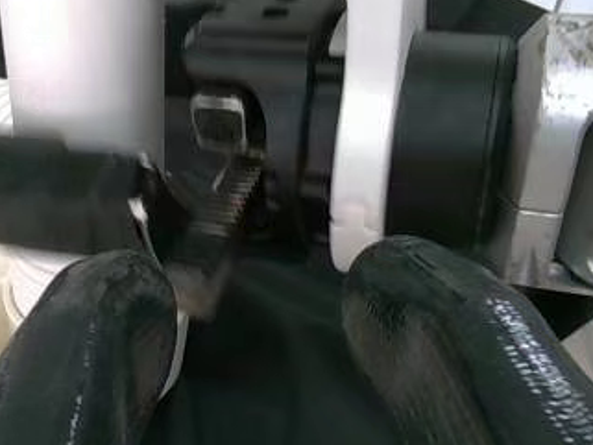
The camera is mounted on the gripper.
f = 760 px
How far back from the lens is the spot at pixel [17, 26]? [cm] 14.6
Need depth of the spot at pixel [388, 340] from the camera. [cm] 8.7
If I'm looking through this camera, how far away is the spot at pixel [294, 174]? [cm] 15.6
How far are the spot at pixel [220, 170] and the spot at pixel [388, 340] from each other? [cm] 8.7
Checking: how far is the spot at pixel [152, 72] from my camera right now? [cm] 15.5
Depth reading at the spot at pixel [496, 228]? [cm] 15.0
Camera-to-spot at pixel [359, 348] range? [cm] 9.9
